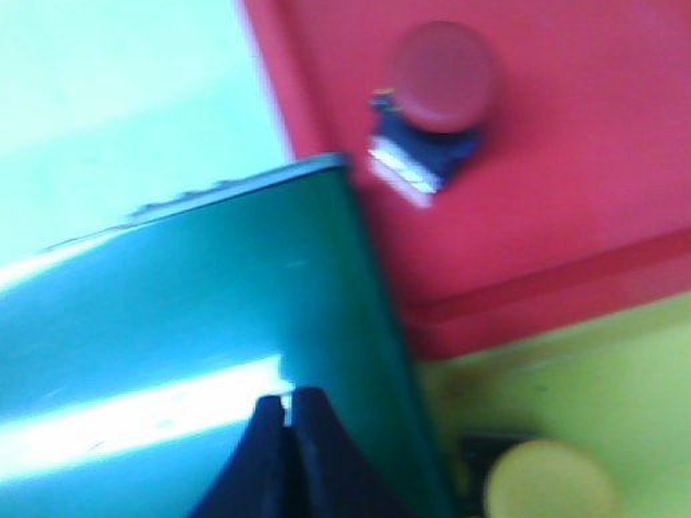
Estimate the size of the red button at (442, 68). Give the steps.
True size ≈ 3.7 cm
Edges: (435, 23), (453, 131)
Size in the image = sqrt((453 - 435)^2 + (131 - 23)^2) = 109 px
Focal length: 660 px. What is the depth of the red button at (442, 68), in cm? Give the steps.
Depth = focal length * true size / size in the image = 660 * 3.7 / 109 = 22.4 cm
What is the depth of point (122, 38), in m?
0.32
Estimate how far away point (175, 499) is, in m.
0.21
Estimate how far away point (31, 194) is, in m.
0.31
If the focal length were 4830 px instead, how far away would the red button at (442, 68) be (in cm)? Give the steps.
Depth = focal length * true size / size in the image = 4830 * 3.7 / 109 = 164.0 cm
